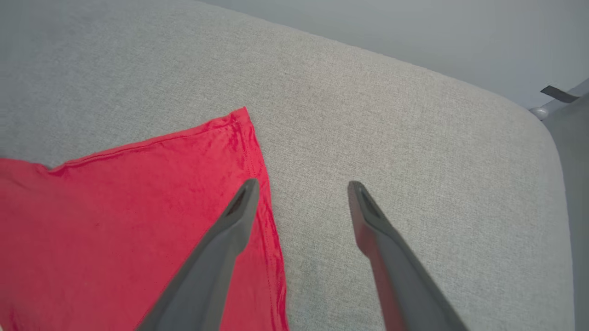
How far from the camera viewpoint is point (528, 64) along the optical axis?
0.394 m

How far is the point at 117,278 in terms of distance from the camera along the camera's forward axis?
0.194 meters

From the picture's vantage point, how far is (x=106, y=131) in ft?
0.795

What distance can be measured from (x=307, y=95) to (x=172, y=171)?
0.574 feet

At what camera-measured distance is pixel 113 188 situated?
0.720 ft

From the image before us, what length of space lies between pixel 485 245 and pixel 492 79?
39.9cm

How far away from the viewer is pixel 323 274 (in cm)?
20.8

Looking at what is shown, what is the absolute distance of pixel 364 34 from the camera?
471 millimetres

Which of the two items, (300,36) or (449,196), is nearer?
(449,196)

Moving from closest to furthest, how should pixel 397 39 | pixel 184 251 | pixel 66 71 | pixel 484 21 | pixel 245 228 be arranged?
pixel 245 228 < pixel 184 251 < pixel 66 71 < pixel 484 21 < pixel 397 39

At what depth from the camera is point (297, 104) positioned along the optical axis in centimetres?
27.2

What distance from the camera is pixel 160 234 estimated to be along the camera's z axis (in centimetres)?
20.8

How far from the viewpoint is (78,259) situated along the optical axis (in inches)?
7.76

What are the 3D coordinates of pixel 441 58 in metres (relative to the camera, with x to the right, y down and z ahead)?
(0.306, -0.219, 0.452)

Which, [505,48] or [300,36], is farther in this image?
[505,48]

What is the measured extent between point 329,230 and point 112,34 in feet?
1.232

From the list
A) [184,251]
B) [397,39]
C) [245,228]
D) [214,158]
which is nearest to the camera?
[245,228]

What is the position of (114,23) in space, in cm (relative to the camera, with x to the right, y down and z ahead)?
(-24.8, -19.8, 30.5)

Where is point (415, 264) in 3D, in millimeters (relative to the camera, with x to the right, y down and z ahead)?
(36, 29, 65)

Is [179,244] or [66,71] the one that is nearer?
[179,244]

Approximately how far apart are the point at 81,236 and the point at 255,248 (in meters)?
0.163

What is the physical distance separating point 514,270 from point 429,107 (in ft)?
0.666

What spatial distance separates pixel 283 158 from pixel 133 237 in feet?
0.526
